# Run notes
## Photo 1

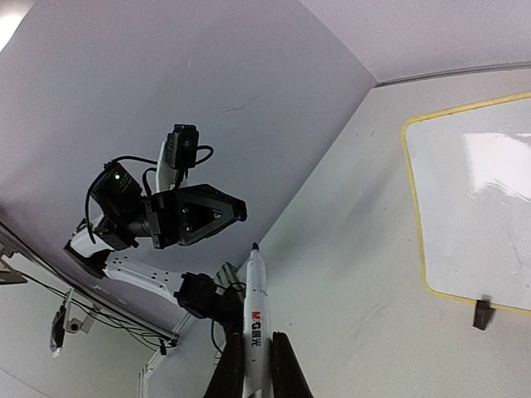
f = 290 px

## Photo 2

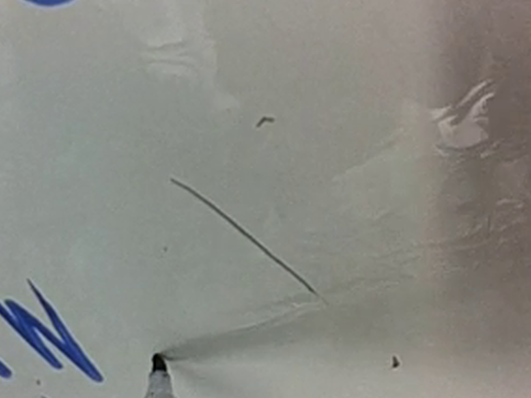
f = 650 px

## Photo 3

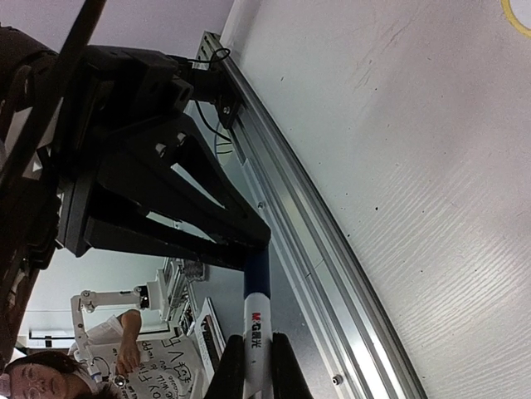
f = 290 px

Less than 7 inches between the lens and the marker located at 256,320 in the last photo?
Yes.
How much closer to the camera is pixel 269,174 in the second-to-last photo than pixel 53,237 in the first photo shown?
21.6 inches.
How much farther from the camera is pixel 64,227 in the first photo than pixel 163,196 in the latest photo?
21.9 inches.
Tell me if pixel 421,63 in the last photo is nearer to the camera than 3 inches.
No.
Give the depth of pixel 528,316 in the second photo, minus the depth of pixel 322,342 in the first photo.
-11.7 inches.
